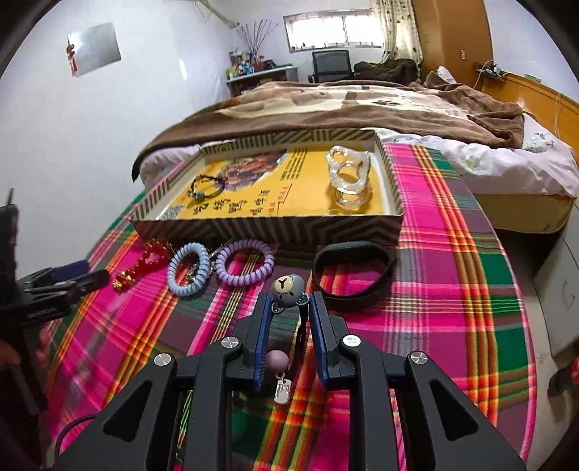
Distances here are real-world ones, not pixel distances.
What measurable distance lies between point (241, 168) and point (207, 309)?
249mm

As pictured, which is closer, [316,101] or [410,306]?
[410,306]

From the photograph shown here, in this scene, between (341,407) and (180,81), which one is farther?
(180,81)

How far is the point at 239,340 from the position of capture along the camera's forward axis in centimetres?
7.5

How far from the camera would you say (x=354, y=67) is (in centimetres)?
169.8

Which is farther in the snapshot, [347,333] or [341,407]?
[341,407]

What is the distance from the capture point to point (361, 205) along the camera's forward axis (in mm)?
225

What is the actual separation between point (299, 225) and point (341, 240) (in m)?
0.039

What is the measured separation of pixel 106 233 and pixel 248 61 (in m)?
2.753

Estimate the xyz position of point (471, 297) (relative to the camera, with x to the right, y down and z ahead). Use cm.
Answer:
(14.6, 4.3, 12.9)

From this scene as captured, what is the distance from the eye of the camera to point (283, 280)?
0.126m

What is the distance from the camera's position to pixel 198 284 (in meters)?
0.180

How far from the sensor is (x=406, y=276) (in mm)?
160

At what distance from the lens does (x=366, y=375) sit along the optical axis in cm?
5.7

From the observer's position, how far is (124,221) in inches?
12.80

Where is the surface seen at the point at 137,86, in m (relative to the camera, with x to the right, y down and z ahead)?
(-1.088, -1.131, 1.026)

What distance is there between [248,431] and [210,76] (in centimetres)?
257.0
